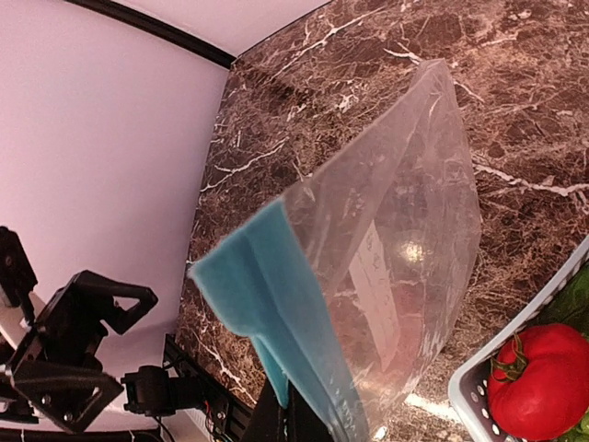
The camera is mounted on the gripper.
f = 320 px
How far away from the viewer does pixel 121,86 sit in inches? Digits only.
23.9

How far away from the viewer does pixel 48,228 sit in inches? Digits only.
20.3

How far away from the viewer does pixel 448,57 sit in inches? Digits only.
11.6

